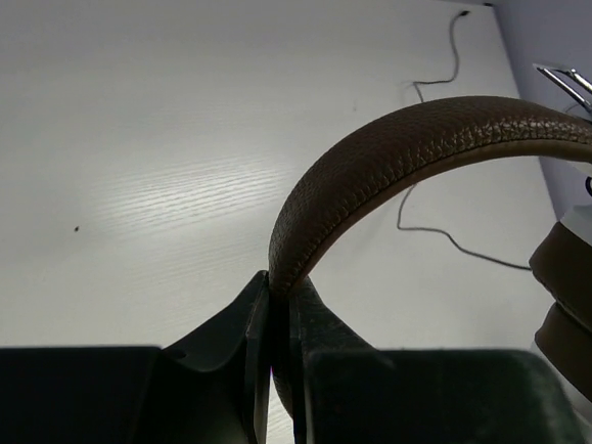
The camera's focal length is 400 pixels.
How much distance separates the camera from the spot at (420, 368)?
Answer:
The spot at (420, 368) has a depth from the camera of 33 millimetres.
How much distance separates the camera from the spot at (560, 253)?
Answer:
The spot at (560, 253) has a depth from the camera of 152 millimetres.
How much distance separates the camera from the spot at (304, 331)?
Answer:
The spot at (304, 331) has a depth from the camera of 87 millimetres.
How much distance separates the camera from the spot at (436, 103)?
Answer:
The spot at (436, 103) has a depth from the camera of 109 millimetres.
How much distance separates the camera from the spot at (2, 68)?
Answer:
The spot at (2, 68) has a depth from the camera of 371 millimetres.
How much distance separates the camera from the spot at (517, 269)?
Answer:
The spot at (517, 269) has a depth from the camera of 710 millimetres.
